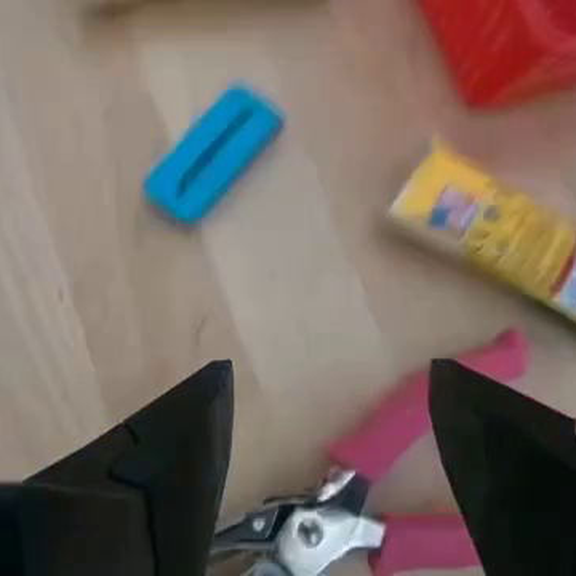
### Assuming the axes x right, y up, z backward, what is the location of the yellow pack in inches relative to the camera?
3.1, 0.7, -6.9

